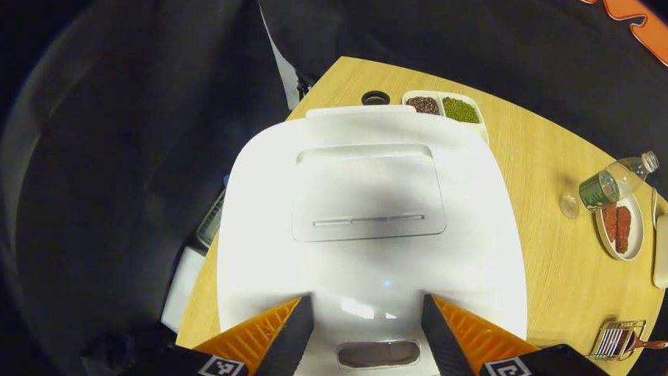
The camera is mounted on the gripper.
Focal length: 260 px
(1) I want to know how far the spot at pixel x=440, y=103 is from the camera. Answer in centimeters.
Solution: About 44.0 centimeters from the camera.
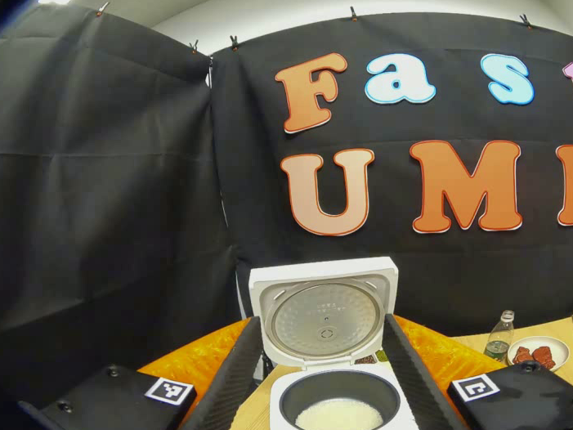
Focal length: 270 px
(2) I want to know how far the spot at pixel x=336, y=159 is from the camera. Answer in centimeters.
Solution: About 82.1 centimeters from the camera.
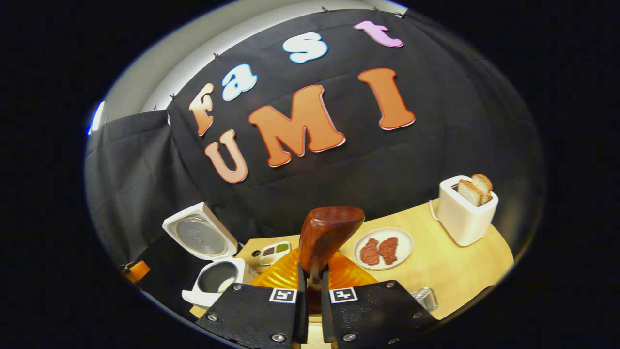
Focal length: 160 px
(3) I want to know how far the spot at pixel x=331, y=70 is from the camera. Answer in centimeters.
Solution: About 52.0 centimeters from the camera.
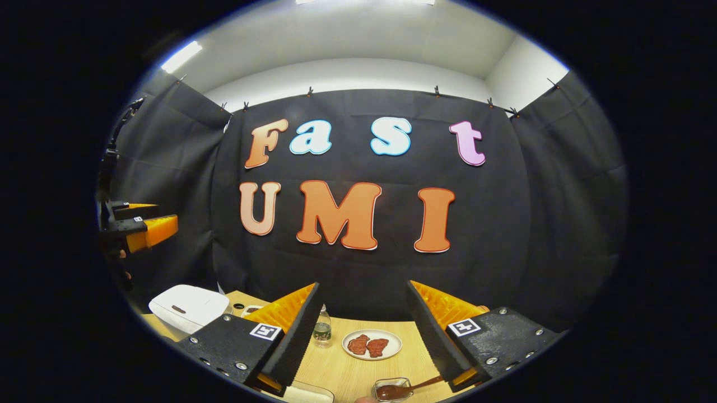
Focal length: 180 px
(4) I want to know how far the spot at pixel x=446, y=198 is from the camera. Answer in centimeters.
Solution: About 76.8 centimeters from the camera.
